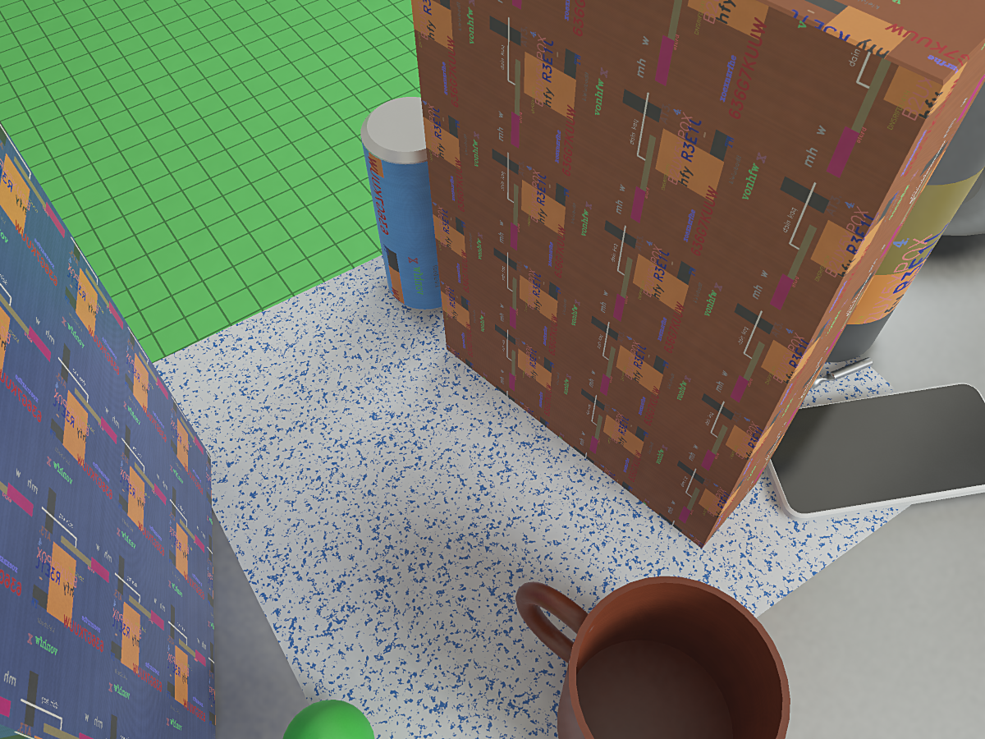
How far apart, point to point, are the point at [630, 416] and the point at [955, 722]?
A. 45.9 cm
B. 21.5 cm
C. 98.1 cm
B
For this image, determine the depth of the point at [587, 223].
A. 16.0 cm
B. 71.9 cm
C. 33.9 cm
C
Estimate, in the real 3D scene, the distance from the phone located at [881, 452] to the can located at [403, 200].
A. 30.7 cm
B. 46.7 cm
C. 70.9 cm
A
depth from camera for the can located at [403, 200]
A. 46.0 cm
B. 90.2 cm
A
